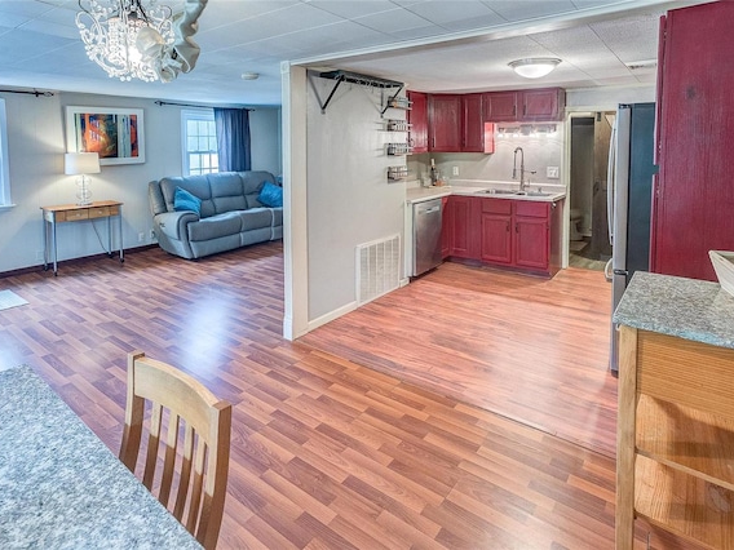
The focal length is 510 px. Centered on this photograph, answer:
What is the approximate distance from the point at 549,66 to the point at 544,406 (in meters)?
2.55

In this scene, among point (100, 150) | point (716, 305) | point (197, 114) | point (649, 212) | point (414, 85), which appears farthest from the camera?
point (197, 114)

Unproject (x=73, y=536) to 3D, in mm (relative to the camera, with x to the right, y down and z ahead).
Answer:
(-493, 439, 840)

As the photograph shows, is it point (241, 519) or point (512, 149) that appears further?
point (512, 149)

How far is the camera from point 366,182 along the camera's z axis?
15.2 ft

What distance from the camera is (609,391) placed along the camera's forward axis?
10.1 feet

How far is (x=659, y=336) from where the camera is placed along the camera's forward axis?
1.38 meters

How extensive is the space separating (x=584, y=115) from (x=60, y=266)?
23.1 ft

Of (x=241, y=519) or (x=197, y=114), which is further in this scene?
(x=197, y=114)

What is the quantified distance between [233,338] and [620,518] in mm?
3028

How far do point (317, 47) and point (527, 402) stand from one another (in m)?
2.52

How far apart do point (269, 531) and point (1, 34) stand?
3.16 m

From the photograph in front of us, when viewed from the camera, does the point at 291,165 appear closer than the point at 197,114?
Yes

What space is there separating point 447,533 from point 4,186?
6.12m

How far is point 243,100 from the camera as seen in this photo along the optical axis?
7273 millimetres

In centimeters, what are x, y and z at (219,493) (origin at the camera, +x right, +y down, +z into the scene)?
(-31, 45, 105)

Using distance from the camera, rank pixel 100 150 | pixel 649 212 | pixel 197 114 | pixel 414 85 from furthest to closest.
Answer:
pixel 197 114
pixel 100 150
pixel 414 85
pixel 649 212

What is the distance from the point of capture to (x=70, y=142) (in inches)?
243

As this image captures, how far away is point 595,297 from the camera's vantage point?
16.4 feet

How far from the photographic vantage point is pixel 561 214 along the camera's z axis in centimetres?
602

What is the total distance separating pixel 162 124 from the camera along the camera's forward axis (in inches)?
283

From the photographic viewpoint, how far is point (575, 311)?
4.59 m

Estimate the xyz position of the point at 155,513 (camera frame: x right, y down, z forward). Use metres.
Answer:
(-0.38, 0.42, 0.89)
